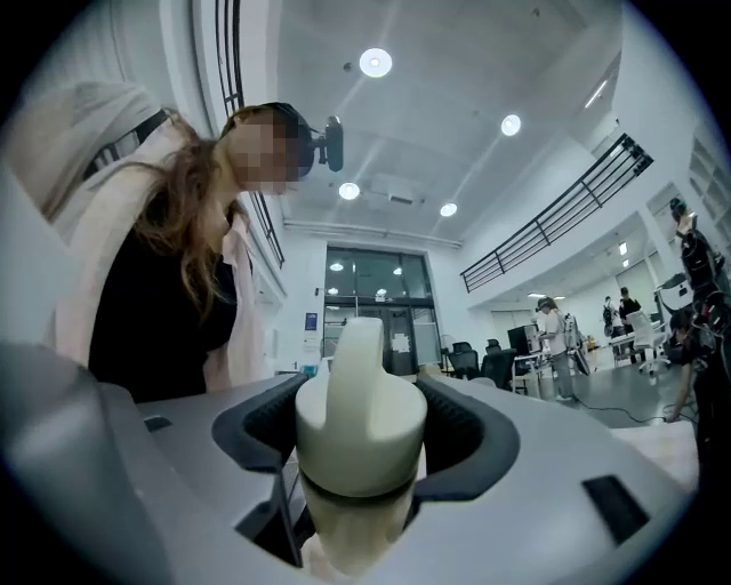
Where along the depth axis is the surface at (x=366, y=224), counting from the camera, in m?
I'd estimate 5.73 m.
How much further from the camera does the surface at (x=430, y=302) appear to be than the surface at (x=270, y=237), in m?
Estimated 1.33 m.
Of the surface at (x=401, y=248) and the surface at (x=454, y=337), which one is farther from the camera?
Probably the surface at (x=401, y=248).
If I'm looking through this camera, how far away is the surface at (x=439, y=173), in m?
4.03 m from the camera.
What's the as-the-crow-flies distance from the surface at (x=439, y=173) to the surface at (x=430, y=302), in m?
I'd say 3.96 m.
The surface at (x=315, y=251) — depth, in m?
About 5.32 m from the camera.
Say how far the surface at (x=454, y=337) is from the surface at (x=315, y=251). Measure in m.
Roughly 5.13 m in a straight line.
